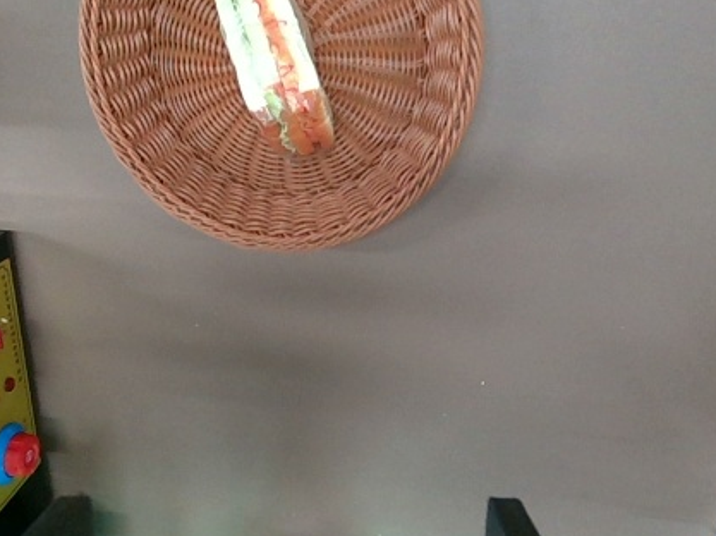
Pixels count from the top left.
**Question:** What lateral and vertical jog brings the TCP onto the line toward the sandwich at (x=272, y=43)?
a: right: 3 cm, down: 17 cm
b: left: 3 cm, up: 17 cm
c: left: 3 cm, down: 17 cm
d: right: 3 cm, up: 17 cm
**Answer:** b: left: 3 cm, up: 17 cm

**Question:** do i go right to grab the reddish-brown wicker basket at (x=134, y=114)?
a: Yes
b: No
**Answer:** b: No

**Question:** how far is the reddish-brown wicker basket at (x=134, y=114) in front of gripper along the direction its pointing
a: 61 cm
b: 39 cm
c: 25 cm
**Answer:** b: 39 cm

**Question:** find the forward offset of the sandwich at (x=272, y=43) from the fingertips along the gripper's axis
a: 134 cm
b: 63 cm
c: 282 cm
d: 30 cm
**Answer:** d: 30 cm

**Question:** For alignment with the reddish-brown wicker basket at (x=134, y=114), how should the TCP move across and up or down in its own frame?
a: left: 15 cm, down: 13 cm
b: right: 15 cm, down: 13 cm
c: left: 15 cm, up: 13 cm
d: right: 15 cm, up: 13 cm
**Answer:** c: left: 15 cm, up: 13 cm

